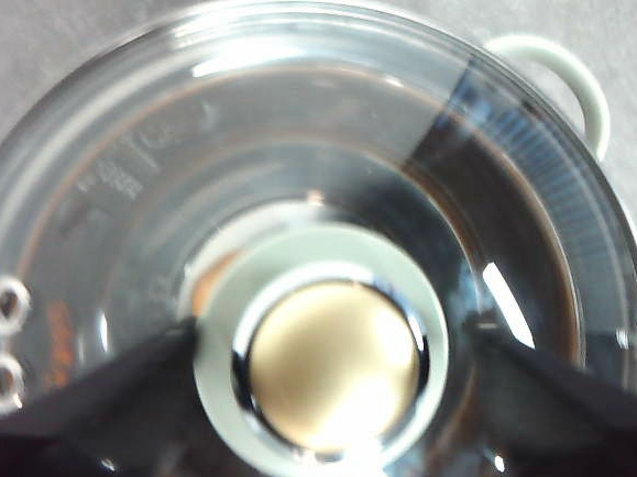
What's the camera depth reading for the spot at column 182, row 64?
(A) 179mm (B) 65mm (C) 108mm (D) 40mm
(A) 179mm
Tell me which of the spot at column 494, row 109 and the spot at column 596, row 19 sits nearer to the lens.
(A) the spot at column 596, row 19 (B) the spot at column 494, row 109
(B) the spot at column 494, row 109
distance camera the spot at column 437, row 157
(A) 643mm (B) 216mm (C) 373mm
(B) 216mm
